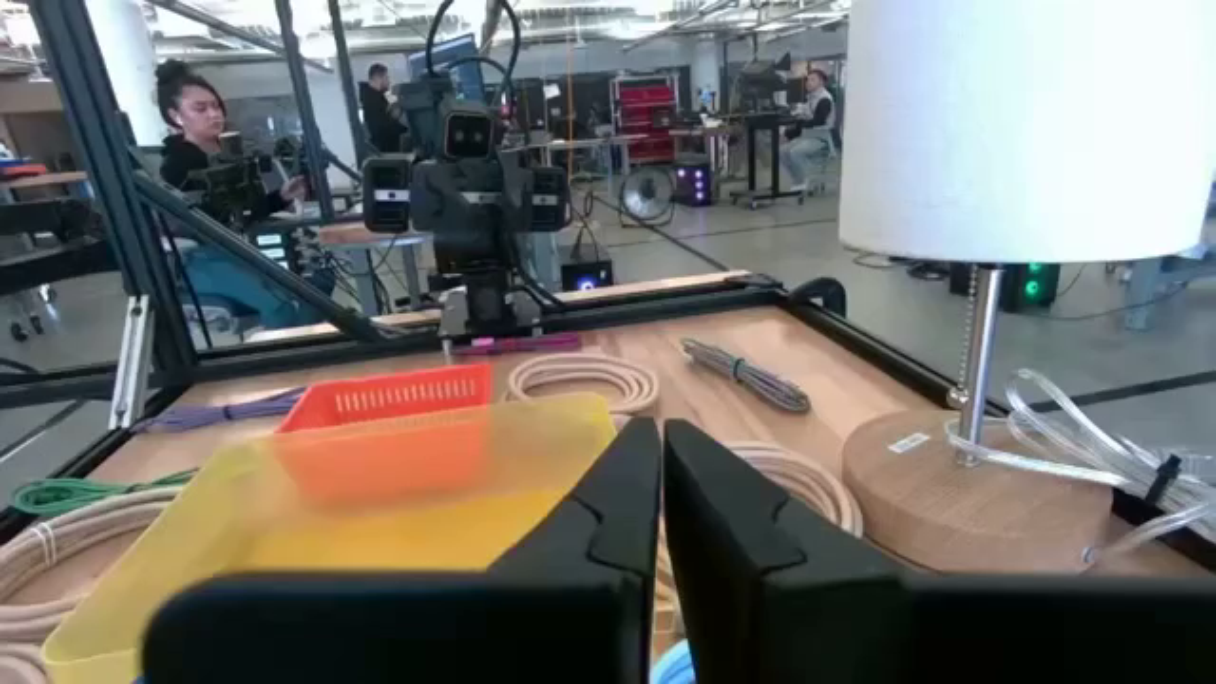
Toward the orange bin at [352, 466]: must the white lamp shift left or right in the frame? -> left
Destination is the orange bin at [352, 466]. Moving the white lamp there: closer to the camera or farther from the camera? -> farther
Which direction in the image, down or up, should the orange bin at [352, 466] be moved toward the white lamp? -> up
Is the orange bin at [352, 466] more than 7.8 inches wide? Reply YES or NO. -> NO
